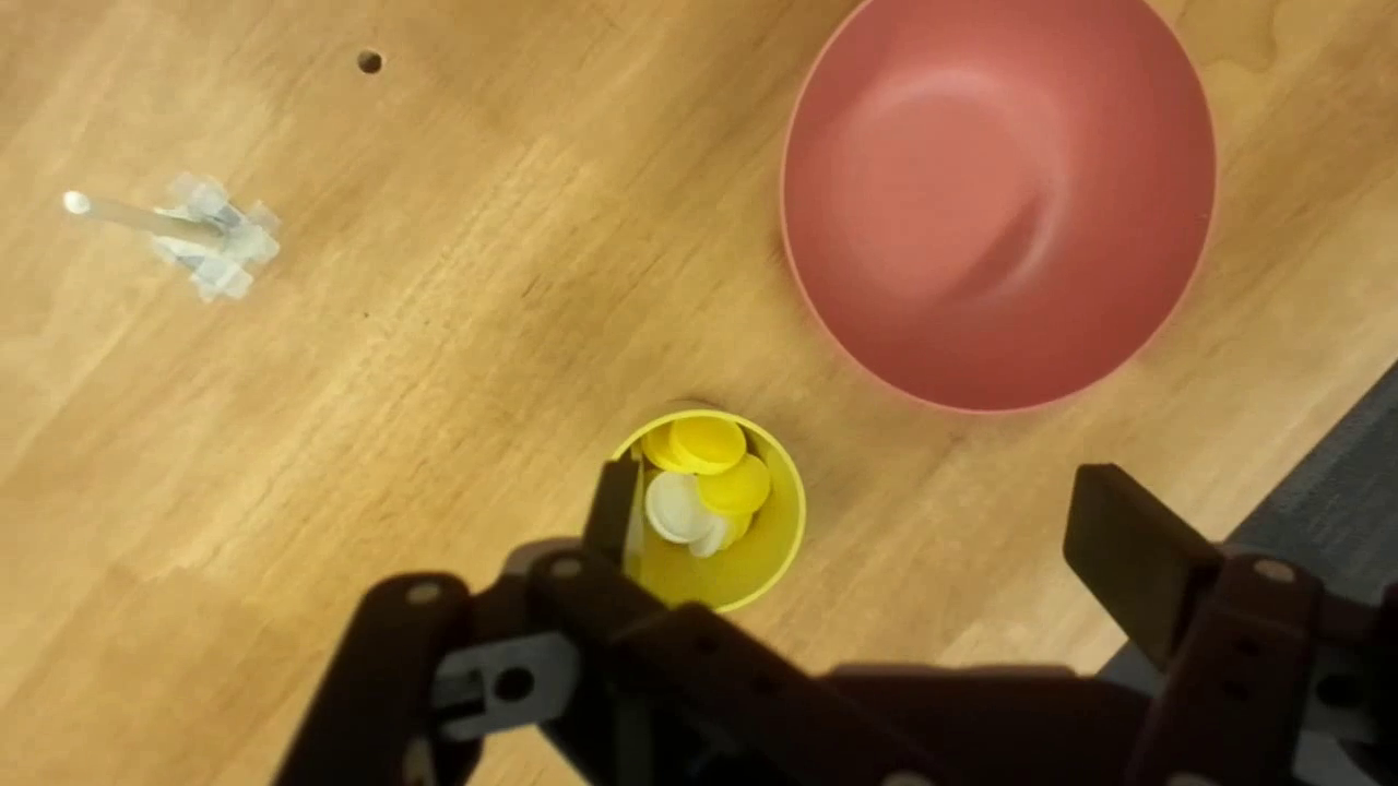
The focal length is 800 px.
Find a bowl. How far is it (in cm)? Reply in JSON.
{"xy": [939, 186], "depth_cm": 36.0}
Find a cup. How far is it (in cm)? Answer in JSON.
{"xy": [774, 551], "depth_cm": 30.7}
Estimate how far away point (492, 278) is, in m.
0.35
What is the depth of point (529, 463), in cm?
36.6
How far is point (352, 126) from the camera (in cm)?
33.4
